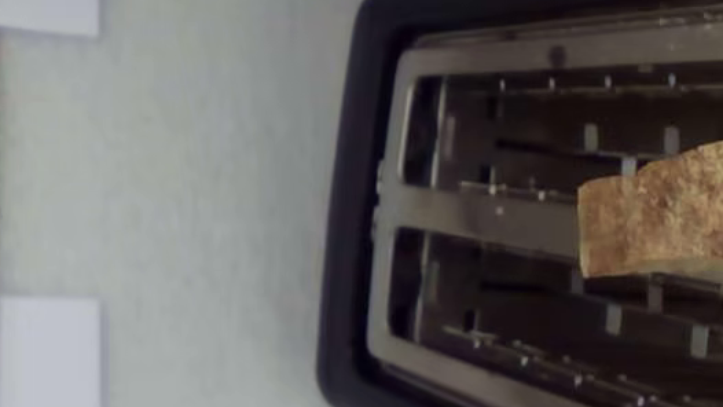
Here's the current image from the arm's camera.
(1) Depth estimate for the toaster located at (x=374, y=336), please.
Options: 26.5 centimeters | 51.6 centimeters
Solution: 51.6 centimeters
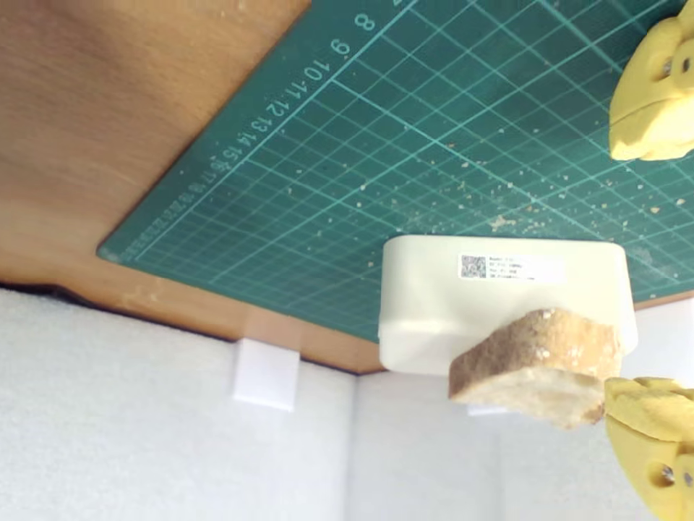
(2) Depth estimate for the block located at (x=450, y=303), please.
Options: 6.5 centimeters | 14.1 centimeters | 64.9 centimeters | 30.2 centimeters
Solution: 30.2 centimeters
